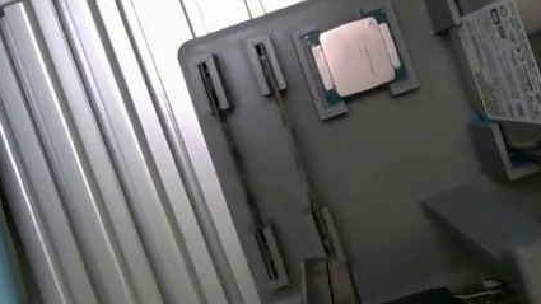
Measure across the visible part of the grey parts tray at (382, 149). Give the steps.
Actual size ≈ 16.4 cm
Edges: (227, 196), (471, 112)
Size in the image = √((471 − 227)² + (196 − 112)²) = 258 px
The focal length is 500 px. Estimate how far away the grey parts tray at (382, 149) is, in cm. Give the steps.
Depth = focal length × actual size ÷ size in the image = 500 × 16.4 ÷ 258 = 31.8 cm
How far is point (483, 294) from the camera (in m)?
0.275
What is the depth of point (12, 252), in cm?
30.1
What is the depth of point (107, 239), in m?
0.325
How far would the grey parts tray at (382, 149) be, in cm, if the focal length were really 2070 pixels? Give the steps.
Depth = focal length × actual size ÷ size in the image = 2070 × 16.4 ÷ 258 = 131.6 cm
